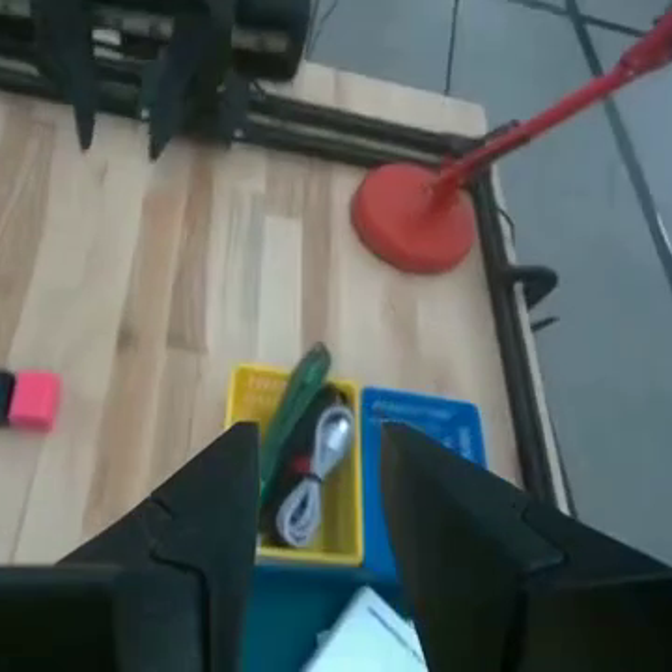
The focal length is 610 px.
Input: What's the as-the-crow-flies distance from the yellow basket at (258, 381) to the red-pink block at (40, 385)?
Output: About 0.178 metres, straight-line.
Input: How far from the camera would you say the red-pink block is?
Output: Estimated at 0.484 metres.
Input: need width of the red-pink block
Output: I'd estimate 0.034 metres.
